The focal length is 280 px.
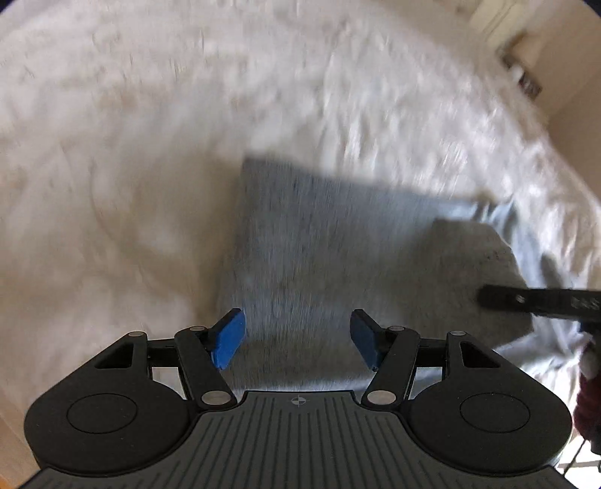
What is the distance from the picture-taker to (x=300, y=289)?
181 millimetres

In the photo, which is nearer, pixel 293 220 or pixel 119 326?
pixel 119 326

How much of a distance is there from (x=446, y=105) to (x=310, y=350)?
460mm

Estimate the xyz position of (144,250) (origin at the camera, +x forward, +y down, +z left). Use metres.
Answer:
(0.158, 0.001, 0.103)

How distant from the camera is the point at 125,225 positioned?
159 mm

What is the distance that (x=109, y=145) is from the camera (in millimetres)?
175

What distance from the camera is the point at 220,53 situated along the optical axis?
260 millimetres

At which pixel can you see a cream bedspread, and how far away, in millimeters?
(131, 169), 175 millimeters

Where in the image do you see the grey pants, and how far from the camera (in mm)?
(322, 240), 197 mm

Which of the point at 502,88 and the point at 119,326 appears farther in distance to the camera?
the point at 502,88

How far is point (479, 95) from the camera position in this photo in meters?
0.525

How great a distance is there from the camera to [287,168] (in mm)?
221

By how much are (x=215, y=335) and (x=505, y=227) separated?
0.364m

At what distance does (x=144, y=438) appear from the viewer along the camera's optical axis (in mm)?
41

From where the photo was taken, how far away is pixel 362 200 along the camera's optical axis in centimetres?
22.3

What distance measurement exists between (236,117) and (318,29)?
0.304 meters

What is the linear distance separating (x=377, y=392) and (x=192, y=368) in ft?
0.169

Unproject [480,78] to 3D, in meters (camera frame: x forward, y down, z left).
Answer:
(0.623, -0.527, -0.538)

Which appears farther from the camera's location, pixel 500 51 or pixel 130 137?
pixel 500 51
